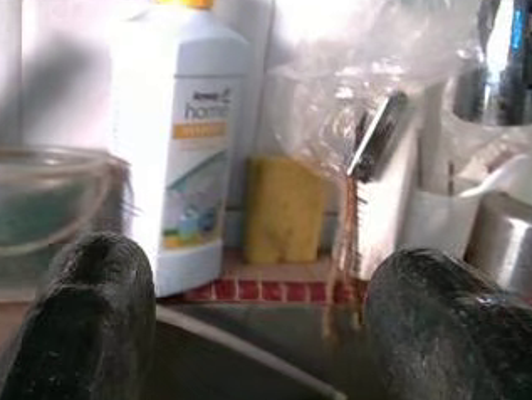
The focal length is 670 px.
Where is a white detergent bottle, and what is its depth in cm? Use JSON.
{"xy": [182, 64], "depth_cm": 44.2}
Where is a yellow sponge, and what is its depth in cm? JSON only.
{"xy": [286, 192], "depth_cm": 56.1}
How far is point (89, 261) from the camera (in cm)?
8.8
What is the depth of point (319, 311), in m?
0.550
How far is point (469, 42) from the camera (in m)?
0.389
